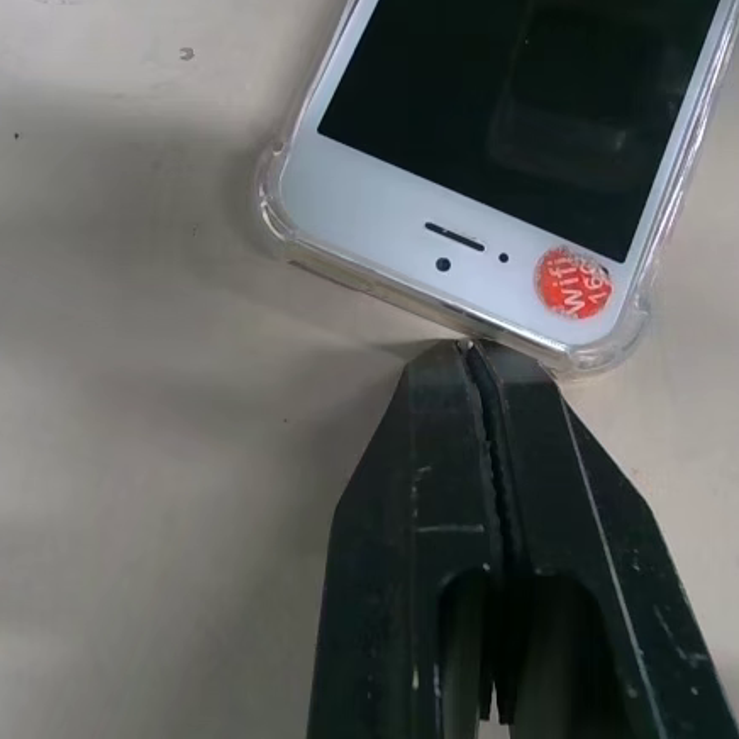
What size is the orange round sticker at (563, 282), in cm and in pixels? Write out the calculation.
Physical span ≈ 1.2 cm
Endpoints: (536, 269), (608, 303)
Span in pixels = √((608 - 536)² + (303 - 269)²) = 80 px
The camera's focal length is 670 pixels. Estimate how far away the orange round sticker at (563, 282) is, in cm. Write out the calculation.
Distance = focal length × physical span / span in pixels = 670 × 1.2 / 80 = 10.1 cm
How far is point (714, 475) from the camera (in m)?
0.103
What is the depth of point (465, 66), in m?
0.106
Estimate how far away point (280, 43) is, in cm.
11.0
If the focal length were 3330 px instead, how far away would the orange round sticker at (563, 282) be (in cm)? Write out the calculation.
Distance = focal length × physical span / span in pixels = 3330 × 1.2 / 80 = 50.0 cm
